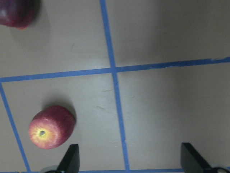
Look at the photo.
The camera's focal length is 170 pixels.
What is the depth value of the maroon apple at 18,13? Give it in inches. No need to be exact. 10 inches
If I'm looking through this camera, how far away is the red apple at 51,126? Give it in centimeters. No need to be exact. 29 centimeters
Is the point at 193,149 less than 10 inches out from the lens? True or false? true
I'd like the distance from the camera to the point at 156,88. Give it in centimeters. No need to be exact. 32 centimeters
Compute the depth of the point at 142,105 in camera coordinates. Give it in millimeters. 329 millimeters
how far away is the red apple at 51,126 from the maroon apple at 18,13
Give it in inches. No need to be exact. 7 inches
